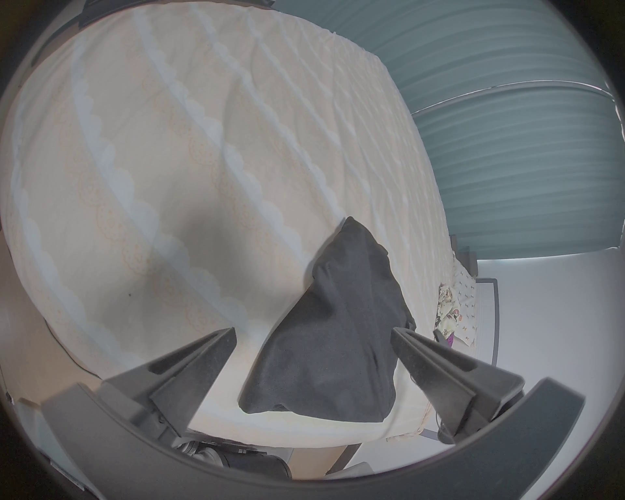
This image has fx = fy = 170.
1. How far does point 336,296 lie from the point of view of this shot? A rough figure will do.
About 15 cm from the camera.
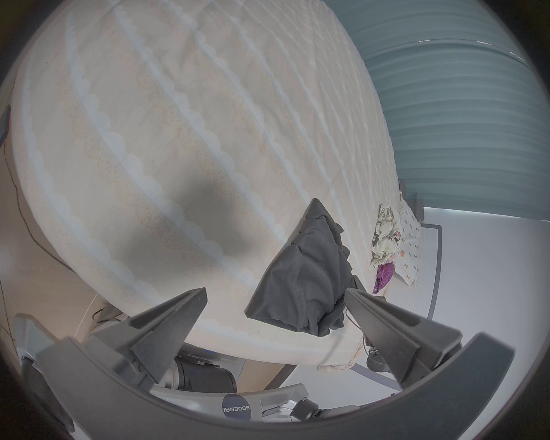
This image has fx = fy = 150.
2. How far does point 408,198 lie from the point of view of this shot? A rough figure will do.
About 144 cm from the camera.
